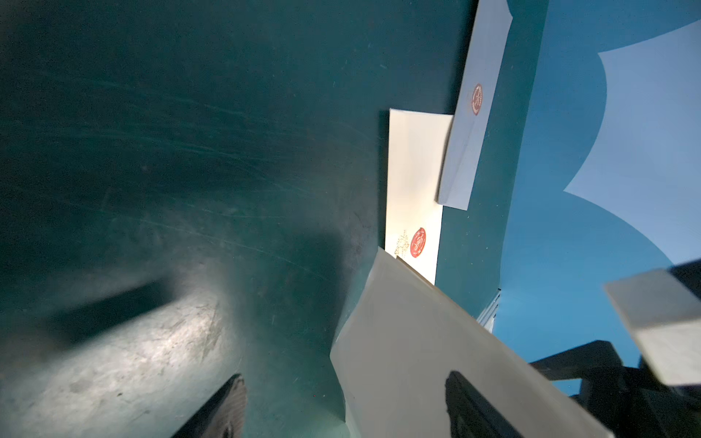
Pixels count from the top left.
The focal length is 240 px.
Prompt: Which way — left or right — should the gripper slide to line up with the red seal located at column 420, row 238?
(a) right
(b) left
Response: a

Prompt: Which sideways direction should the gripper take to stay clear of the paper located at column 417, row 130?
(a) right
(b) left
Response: b

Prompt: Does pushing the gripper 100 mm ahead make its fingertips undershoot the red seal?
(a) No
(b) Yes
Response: b

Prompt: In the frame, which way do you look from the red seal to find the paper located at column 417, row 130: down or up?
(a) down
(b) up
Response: b

